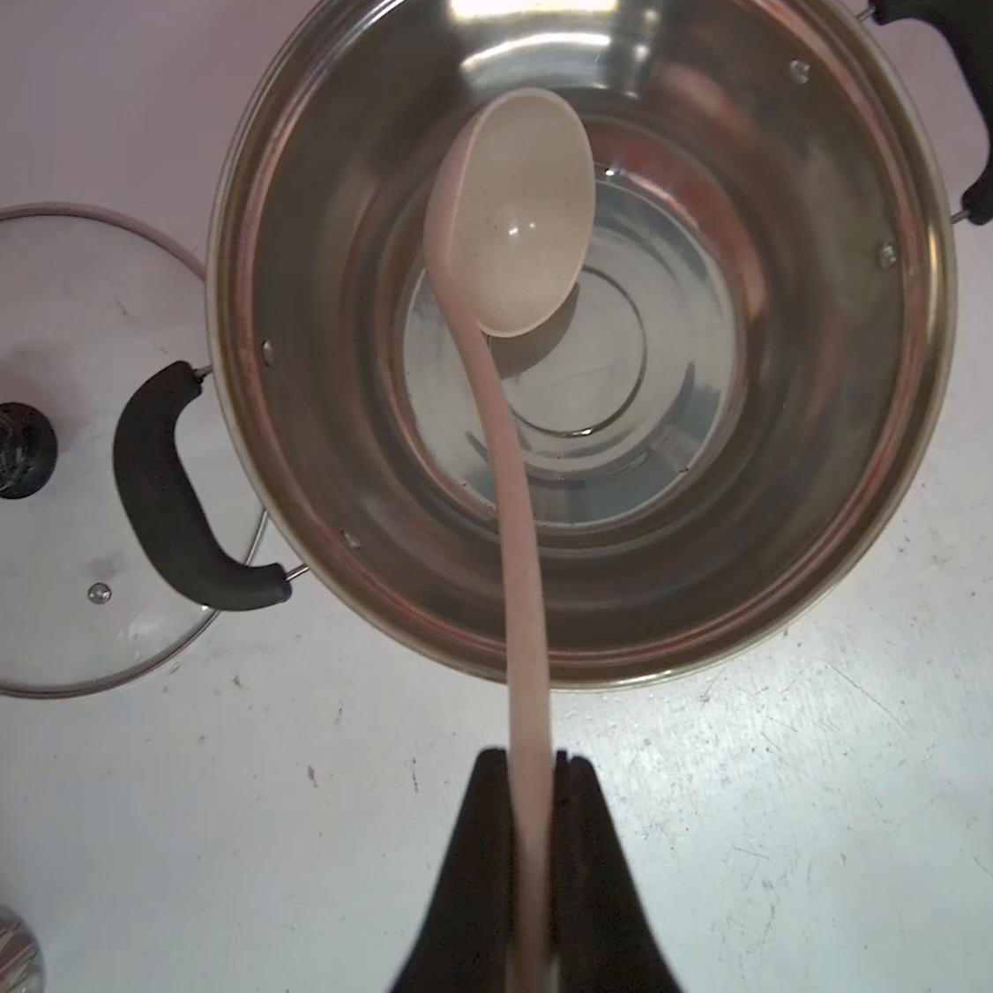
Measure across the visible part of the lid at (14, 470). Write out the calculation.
Physical span ≈ 24.9 cm
Edges: (9, 209), (20, 694)
Span in pixels = √((20 − 9)² + (694 − 209)²) = 485 px
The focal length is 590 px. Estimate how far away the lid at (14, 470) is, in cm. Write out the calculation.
Depth = focal length × physical span ÷ span in pixels = 590 × 24.9 ÷ 485 = 30.3 cm
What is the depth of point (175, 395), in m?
0.208
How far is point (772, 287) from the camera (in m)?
0.296
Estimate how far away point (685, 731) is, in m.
0.327
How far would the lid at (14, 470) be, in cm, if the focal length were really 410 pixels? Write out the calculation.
Depth = focal length × physical span ÷ span in pixels = 410 × 24.9 ÷ 485 = 21.0 cm
